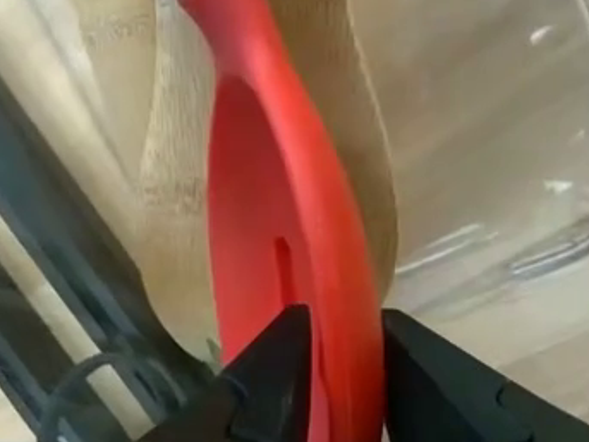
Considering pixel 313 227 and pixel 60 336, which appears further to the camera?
pixel 60 336

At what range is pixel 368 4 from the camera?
16.3cm

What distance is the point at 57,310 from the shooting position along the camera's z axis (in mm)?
214

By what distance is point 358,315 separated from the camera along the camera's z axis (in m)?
0.09

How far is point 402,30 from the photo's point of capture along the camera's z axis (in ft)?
0.53

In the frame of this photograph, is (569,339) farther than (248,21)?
Yes

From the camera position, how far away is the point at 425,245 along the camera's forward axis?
176 mm

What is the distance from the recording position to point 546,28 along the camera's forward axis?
0.15 m

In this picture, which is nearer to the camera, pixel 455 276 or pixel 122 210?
pixel 455 276

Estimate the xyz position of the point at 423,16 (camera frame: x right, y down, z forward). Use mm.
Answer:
(36, -58, 160)

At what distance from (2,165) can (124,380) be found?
9.3cm

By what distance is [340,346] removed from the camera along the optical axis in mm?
86

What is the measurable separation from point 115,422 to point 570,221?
0.18 metres

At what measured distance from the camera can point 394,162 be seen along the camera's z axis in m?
0.17

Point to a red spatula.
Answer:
(277, 188)

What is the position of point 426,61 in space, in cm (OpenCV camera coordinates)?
(3.8, -4.6, 16.3)

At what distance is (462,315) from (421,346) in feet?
0.33
